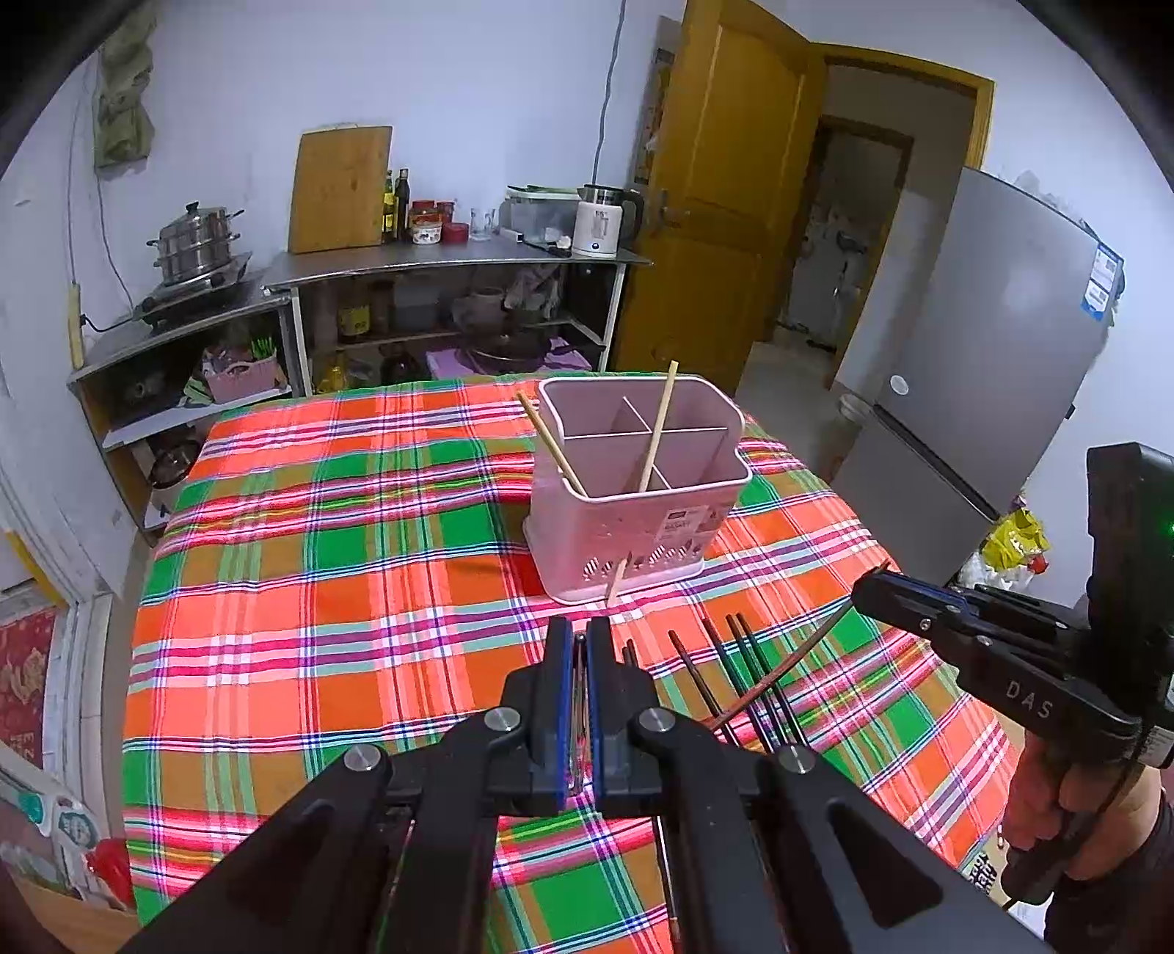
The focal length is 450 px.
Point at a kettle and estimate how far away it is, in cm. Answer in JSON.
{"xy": [601, 203], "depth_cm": 114.3}
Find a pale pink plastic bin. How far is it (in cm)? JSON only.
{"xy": [601, 419], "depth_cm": 34.7}
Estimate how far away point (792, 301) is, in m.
3.15
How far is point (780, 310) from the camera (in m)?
3.15
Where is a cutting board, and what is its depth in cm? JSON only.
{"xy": [336, 207], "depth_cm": 104.7}
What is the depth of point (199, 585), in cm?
27.6
